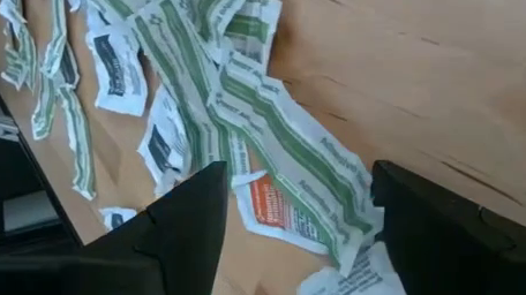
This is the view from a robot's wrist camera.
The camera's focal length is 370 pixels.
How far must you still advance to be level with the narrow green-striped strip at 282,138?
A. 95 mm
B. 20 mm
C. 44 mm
B
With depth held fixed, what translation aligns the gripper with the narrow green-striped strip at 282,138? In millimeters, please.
left 7 mm; up 2 mm
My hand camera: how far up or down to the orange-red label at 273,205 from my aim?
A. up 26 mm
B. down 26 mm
B
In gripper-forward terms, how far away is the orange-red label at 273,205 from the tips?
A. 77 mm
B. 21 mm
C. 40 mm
B
